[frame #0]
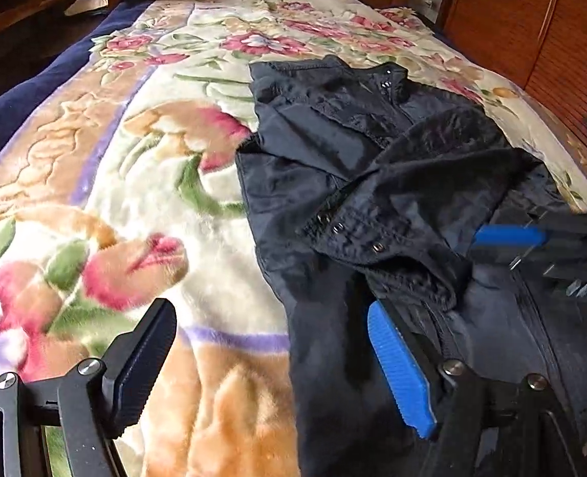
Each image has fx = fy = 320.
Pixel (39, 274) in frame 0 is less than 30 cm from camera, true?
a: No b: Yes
b: Yes
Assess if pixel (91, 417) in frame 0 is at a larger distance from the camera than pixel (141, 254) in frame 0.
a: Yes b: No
b: No
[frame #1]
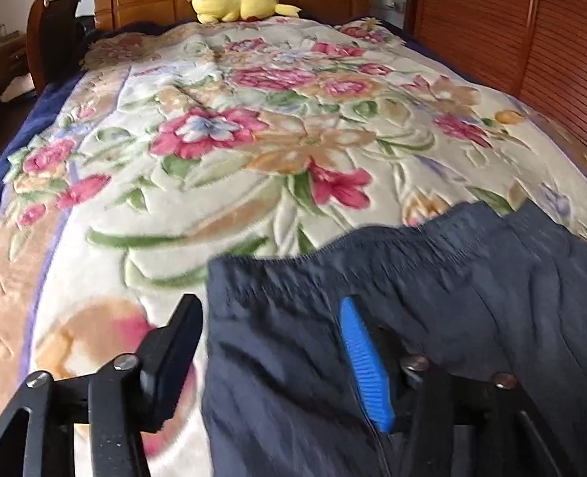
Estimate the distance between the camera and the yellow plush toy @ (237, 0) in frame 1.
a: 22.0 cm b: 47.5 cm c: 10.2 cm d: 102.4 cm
d: 102.4 cm
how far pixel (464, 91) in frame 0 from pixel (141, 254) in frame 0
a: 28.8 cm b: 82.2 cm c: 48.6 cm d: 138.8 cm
b: 82.2 cm
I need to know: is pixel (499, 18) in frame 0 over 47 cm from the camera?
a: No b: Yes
b: Yes
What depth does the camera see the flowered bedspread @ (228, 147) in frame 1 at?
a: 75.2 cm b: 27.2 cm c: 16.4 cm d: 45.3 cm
d: 45.3 cm
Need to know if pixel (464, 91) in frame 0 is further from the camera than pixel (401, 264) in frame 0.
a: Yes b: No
a: Yes
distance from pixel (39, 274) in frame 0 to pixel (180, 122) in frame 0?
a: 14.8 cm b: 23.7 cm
b: 23.7 cm
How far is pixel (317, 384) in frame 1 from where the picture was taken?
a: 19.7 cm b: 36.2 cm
a: 19.7 cm
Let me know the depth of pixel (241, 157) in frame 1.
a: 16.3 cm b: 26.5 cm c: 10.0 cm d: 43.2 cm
d: 43.2 cm
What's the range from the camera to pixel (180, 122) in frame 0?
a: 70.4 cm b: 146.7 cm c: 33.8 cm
c: 33.8 cm
